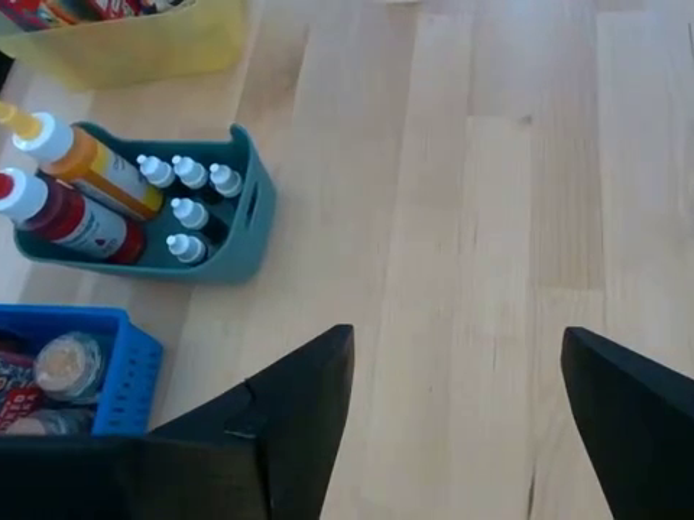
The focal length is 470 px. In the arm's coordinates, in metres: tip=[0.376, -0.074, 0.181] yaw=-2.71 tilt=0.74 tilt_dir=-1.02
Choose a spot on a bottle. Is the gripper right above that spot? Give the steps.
Bottle: pixel (51, 211)
Where the gripper would land: (467, 412)
Error right in the image ≈ -0.240 m
Error up in the image ≈ 0.112 m
Image right, in the arm's axes = (cos(yaw), sin(yaw)) = (cos(-2.71), sin(-2.71)) = (-0.908, -0.418)
Image up, in the arm's axes = (-sin(yaw), cos(yaw)) = (0.418, -0.908)
Move = error right * image right + error up * image up = -0.240 * (-0.908, -0.418) + 0.112 * (0.418, -0.908) = (0.265, -0.001) m
New position = tip + move = (0.376, -0.074) + (0.265, -0.001) = (0.641, -0.075) m
Distance to move = sqrt(0.265^2 + (-0.001)^2) = 0.265 m
Lined up (within 0.02 m)? 0.265 >= 0.02, so no
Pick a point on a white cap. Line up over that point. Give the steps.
White cap: pixel (185, 246)
Where the gripper would land: (467, 412)
Error right in the image ≈ -0.173 m
Error up in the image ≈ 0.101 m
Image right, in the arm's axes = (cos(yaw), sin(yaw)) = (cos(-2.71), sin(-2.71)) = (-0.908, -0.418)
Image up, in the arm's axes = (-sin(yaw), cos(yaw)) = (0.418, -0.908)
Move = error right * image right + error up * image up = -0.173 * (-0.908, -0.418) + 0.101 * (0.418, -0.908) = (0.199, -0.019) m
New position = tip + move = (0.376, -0.074) + (0.199, -0.019) = (0.575, -0.093) m
Distance to move = sqrt(0.199^2 + (-0.019)^2) = 0.200 m
Lined up before the move (within 0.02 m)? 0.200 >= 0.02, so no
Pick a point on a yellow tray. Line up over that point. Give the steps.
Yellow tray: pixel (114, 52)
Where the gripper would land: (467, 412)
Error right in the image ≈ -0.266 m
Error up in the image ≈ 0.274 m
Image right, in the arm's axes = (cos(yaw), sin(yaw)) = (cos(-2.71), sin(-2.71)) = (-0.908, -0.418)
Image up, in the arm's axes = (-sin(yaw), cos(yaw)) = (0.418, -0.908)
Move = error right * image right + error up * image up = -0.266 * (-0.908, -0.418) + 0.274 * (0.418, -0.908) = (0.356, -0.138) m
New position = tip + move = (0.376, -0.074) + (0.356, -0.138) = (0.732, -0.212) m
Distance to move = sqrt(0.356^2 + (-0.138)^2) = 0.382 m
Lined up before the move (within 0.02 m)? 0.382 >= 0.02, so no
